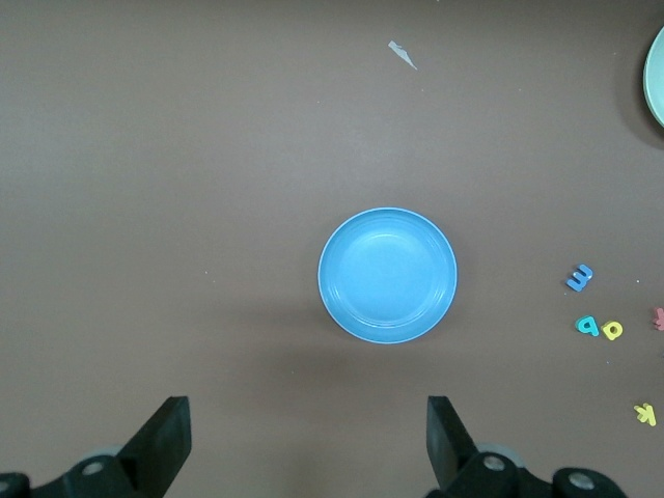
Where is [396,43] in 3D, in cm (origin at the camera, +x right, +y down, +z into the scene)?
(8.8, -29.9, 56.8)

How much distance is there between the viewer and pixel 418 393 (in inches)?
24.11

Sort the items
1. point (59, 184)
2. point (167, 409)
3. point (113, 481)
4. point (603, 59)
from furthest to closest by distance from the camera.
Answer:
point (59, 184), point (603, 59), point (167, 409), point (113, 481)

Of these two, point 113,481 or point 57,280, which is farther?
point 57,280

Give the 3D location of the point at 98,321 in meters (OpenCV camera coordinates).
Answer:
(-0.370, 0.105, 0.622)

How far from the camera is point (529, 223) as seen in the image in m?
0.583

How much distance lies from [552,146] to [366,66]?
290 mm

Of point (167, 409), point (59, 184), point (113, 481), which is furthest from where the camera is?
point (59, 184)

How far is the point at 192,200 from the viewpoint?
60.0 centimetres

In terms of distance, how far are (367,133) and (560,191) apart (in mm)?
292

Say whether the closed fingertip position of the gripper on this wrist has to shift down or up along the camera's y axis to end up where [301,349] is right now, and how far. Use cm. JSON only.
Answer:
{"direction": "down", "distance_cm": 8.3}

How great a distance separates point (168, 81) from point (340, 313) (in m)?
0.423

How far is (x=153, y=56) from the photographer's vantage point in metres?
0.583

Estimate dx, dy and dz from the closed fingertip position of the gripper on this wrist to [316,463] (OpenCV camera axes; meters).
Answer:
(-0.018, 0.267, 0.464)

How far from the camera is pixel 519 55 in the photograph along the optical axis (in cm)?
56.3

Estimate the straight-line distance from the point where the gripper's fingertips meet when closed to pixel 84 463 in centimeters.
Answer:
8.2

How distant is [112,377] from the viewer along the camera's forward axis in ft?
2.062

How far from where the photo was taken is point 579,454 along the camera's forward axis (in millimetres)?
611

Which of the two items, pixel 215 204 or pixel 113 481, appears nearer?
pixel 113 481

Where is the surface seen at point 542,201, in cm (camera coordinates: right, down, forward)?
(30.0, -7.5, 58.0)

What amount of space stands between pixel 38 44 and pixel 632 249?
3.018ft

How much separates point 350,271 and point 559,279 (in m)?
0.309

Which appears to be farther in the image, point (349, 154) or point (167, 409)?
point (349, 154)

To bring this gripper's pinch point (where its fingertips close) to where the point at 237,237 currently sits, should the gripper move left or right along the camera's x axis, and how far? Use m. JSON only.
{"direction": "left", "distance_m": 0.136}

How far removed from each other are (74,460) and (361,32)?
31.31 inches

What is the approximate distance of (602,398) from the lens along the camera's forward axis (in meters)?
0.602

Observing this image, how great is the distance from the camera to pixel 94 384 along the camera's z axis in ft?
2.069
